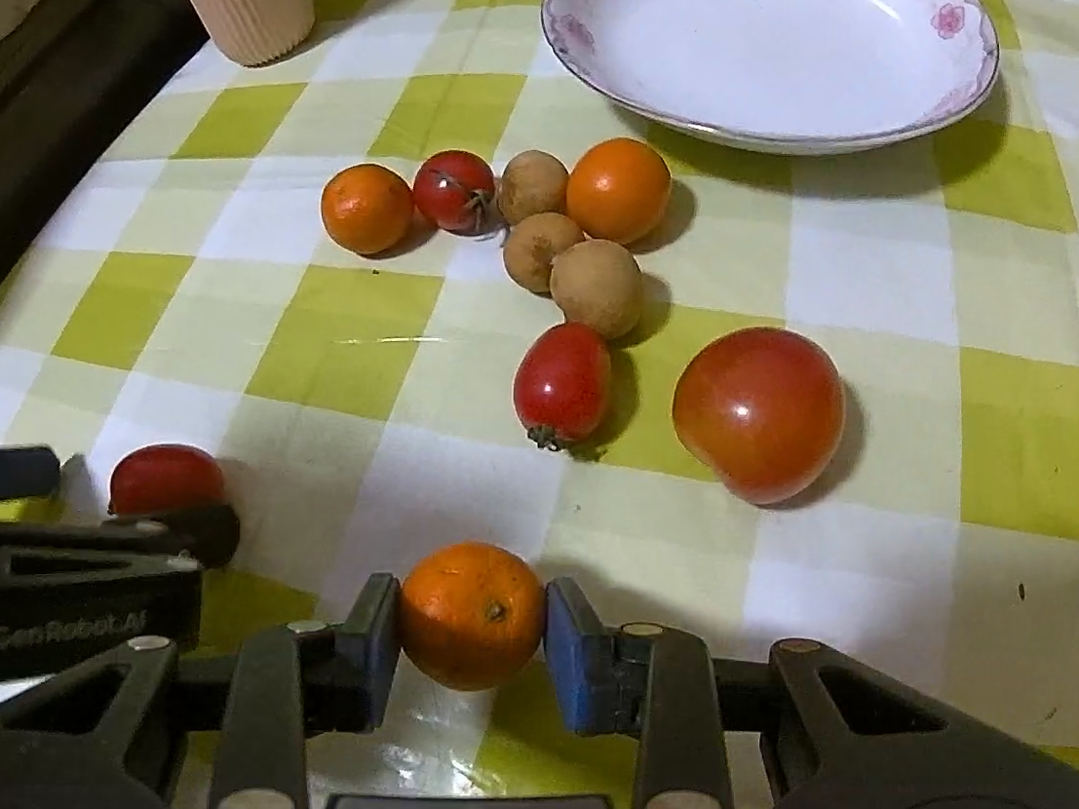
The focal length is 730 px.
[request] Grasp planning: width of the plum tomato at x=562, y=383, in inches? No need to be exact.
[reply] 1 inch
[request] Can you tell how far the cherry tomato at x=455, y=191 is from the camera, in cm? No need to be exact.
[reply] 23 centimetres
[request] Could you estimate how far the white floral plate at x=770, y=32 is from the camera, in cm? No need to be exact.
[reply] 25 centimetres
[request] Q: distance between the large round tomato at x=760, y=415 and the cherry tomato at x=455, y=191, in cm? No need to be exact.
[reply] 13 centimetres
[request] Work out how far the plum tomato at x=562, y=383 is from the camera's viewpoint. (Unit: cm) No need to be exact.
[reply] 19 centimetres
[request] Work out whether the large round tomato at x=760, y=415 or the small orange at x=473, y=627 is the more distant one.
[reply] The large round tomato
